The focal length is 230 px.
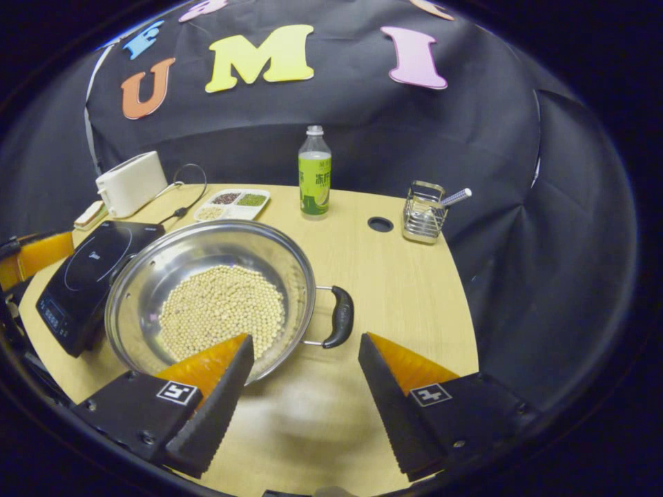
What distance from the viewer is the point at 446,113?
46.2cm

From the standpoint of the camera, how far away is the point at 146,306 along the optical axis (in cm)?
22.8

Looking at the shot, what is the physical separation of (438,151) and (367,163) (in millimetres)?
229

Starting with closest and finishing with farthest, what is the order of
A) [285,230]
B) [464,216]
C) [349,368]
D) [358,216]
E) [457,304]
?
[349,368] → [457,304] → [285,230] → [358,216] → [464,216]

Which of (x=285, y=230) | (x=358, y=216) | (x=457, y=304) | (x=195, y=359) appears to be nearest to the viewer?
(x=195, y=359)

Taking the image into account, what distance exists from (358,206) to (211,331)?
43.2cm

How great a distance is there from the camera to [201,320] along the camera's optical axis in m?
0.254

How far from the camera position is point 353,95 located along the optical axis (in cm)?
47.6

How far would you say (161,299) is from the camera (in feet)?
0.834

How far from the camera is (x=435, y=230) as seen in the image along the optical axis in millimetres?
404

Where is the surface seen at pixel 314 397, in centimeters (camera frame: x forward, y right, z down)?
(19.4, -1.3, 18.9)

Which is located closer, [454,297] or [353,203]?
[454,297]

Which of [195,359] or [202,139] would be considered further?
[202,139]

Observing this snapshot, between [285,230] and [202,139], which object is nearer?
[285,230]

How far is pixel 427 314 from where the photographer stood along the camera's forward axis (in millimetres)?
294

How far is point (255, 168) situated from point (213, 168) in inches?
6.29

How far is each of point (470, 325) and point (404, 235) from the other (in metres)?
0.234

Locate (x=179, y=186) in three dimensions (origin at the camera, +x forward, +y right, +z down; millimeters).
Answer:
(583, -497, -241)

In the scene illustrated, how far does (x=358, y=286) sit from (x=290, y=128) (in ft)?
1.785

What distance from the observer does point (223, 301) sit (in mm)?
283

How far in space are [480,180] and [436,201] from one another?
1.118 feet

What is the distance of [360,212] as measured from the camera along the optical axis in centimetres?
49.8

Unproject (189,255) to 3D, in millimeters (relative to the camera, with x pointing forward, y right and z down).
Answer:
(302, -225, 12)
